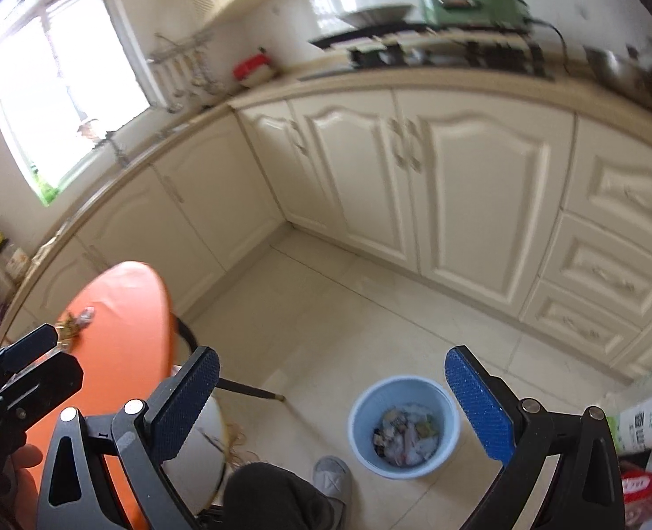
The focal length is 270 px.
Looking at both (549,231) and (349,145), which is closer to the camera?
(549,231)

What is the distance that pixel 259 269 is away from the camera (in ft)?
4.559

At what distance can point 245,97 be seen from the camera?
91.7cm

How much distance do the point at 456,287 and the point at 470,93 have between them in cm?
65.8

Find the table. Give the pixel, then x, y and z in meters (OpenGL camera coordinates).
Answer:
(128, 324), at (-0.274, -0.080, -0.299)

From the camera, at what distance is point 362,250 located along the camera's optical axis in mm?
1202

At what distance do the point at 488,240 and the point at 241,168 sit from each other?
1069 mm

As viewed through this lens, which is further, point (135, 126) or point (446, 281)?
point (135, 126)

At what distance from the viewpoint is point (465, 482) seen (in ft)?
1.796

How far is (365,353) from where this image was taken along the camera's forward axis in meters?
0.949

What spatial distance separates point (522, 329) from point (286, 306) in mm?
980

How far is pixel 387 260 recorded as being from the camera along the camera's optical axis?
3.537 ft

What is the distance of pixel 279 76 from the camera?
134.9 cm

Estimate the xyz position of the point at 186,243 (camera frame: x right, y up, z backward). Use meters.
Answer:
(-0.634, 0.101, -1.123)

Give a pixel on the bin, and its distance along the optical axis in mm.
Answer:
(362, 421), 611 mm

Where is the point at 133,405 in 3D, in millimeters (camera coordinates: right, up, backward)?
(-62, -44, -62)

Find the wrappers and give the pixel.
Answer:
(75, 324)

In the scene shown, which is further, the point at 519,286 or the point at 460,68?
the point at 519,286

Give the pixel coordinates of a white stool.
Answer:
[199, 456]

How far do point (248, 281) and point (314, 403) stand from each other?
0.720 meters

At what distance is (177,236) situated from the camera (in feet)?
3.539
